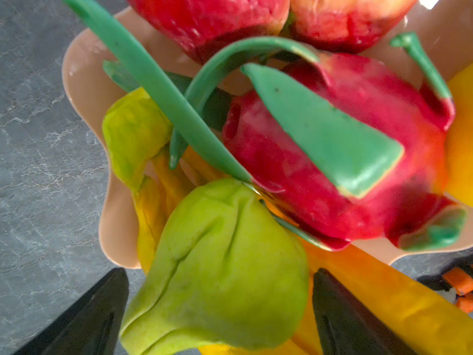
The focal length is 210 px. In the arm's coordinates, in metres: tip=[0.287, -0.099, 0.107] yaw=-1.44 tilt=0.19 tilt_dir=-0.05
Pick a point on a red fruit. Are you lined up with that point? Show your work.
Red fruit: pixel (205, 17)
Spot straight below the gripper: (216, 283)
Offset right in the image ≈ -0.003 m
Offset up in the image ≈ 0.103 m
Image right, in the arm's axes = (cos(yaw), sin(yaw)) = (cos(-1.44), sin(-1.44)) = (0.130, -0.991)
Image up, in the arm's axes = (-sin(yaw), cos(yaw)) = (0.991, 0.130)
Move = offset right × image right + offset up × image up = -0.003 × (0.130, -0.991) + 0.103 × (0.991, 0.130) = (0.102, 0.016) m
Target = tip + move = (0.287, -0.099) + (0.102, 0.016) = (0.389, -0.083) m
Length of the move = √(0.102² + 0.016²) = 0.103 m
Lined up (within 0.02 m)? 0.103 ≥ 0.02, so no
